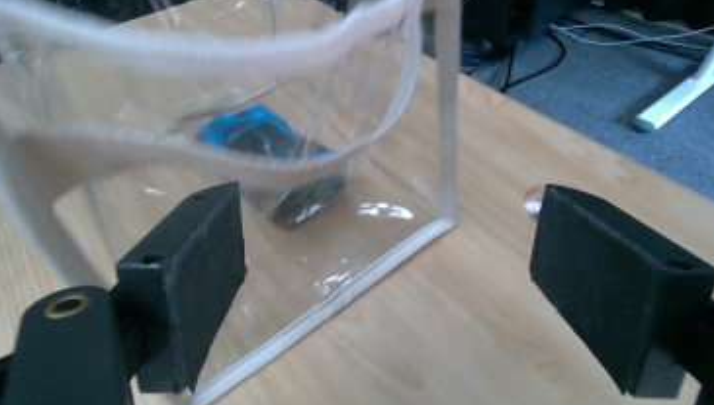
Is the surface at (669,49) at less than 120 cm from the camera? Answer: no
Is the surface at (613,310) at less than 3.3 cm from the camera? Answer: no
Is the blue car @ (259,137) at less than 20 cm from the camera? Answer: no
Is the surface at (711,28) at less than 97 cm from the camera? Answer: no
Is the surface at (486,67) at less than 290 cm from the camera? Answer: yes
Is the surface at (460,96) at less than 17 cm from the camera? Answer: no
